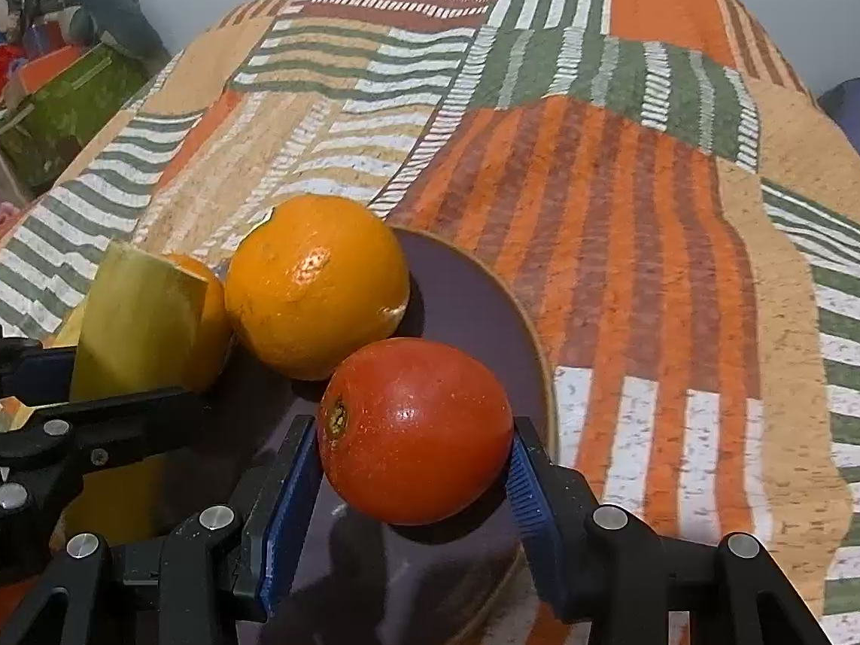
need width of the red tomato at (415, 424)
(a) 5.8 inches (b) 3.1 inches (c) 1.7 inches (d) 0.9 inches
c
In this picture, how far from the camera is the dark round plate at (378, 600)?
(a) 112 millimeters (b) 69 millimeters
a
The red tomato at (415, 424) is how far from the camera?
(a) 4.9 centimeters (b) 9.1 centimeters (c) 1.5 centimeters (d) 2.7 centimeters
b
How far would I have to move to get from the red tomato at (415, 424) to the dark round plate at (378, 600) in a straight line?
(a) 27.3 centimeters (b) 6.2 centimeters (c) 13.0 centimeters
b
